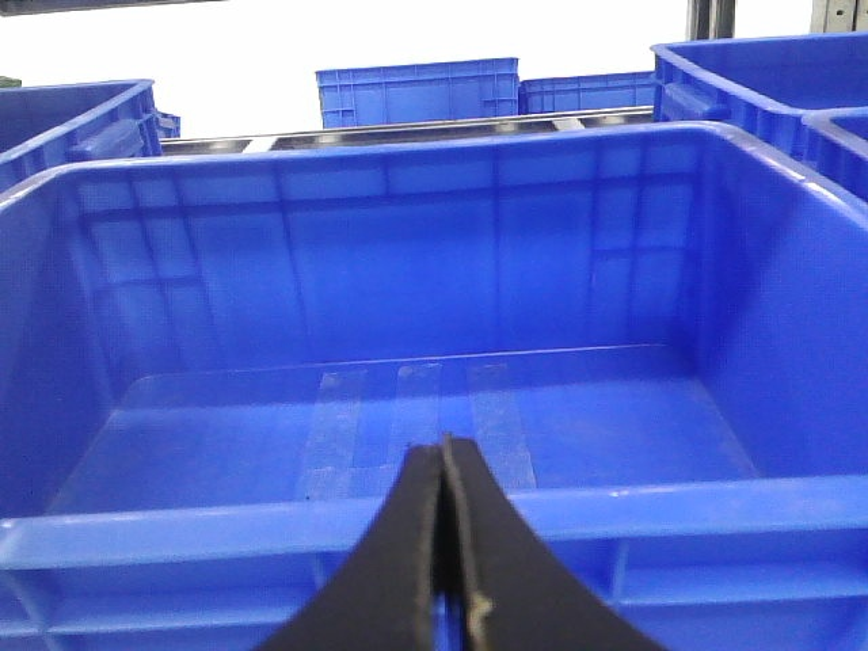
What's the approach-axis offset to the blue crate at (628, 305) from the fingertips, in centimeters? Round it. The blue crate at (628, 305): 35 cm.
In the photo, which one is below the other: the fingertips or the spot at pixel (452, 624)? In the photo, the spot at pixel (452, 624) is below the fingertips.
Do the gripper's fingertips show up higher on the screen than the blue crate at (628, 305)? No.
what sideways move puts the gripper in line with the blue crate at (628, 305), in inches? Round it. Estimate: 5 in right.
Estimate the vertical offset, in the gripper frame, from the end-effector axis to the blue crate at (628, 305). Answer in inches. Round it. Move 4 in down.
